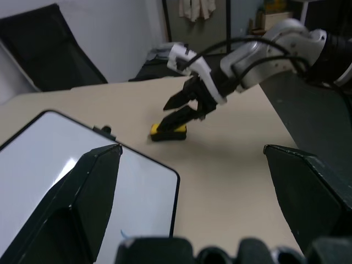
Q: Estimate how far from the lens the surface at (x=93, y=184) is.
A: 6.9 centimeters
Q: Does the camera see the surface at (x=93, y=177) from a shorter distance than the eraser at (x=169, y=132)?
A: yes
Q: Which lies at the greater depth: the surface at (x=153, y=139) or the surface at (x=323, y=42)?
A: the surface at (x=153, y=139)
